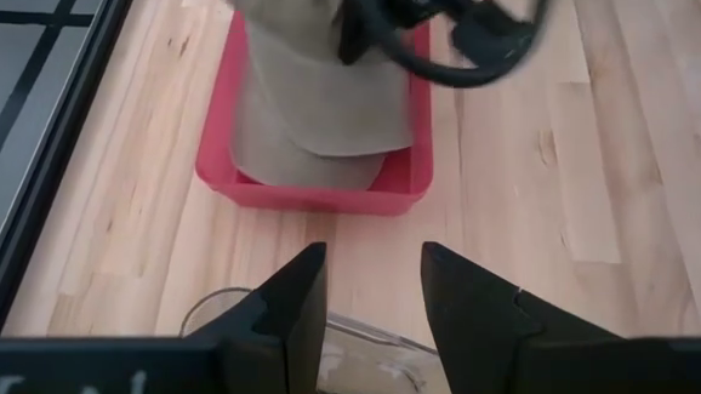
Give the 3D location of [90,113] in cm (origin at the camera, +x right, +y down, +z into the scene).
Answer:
(-27.5, -8.8, 40.3)

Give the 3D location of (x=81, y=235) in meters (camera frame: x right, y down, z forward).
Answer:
(-0.245, 0.035, 0.348)

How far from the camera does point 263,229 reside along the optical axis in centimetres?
34.9

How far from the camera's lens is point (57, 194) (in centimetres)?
36.5

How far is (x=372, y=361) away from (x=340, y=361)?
25 millimetres

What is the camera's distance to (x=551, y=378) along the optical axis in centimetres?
5.1

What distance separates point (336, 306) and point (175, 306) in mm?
135

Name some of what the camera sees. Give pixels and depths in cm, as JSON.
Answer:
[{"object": "pink tray", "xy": [314, 193], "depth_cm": 31.6}]

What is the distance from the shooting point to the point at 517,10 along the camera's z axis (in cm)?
45.5

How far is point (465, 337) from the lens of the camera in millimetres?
78

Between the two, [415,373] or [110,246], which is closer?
[415,373]

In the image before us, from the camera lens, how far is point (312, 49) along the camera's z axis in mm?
307

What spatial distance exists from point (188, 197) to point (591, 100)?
41.2 cm

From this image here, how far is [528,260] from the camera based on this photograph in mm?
339

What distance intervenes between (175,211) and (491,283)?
336 mm

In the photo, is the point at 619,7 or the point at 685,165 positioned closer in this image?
the point at 685,165

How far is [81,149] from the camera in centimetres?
38.5

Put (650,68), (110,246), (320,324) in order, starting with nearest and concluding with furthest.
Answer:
(320,324) → (110,246) → (650,68)
